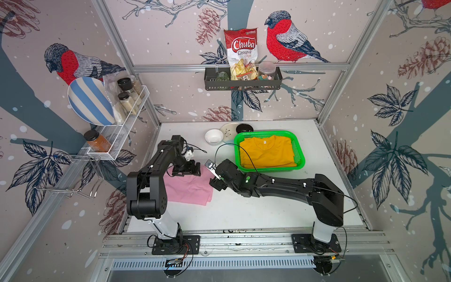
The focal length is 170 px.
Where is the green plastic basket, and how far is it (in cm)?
(299, 159), 94.7 cm
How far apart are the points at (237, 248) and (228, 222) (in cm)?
11.5
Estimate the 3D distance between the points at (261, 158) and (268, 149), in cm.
8.4
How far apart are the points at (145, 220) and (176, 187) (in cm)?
39.0
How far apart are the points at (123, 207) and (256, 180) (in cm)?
74.6
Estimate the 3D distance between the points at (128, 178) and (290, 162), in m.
0.791
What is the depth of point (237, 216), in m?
0.828
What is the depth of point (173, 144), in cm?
66.2
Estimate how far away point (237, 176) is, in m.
0.620
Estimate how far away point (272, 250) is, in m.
0.736
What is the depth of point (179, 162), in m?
0.752
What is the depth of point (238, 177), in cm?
62.5
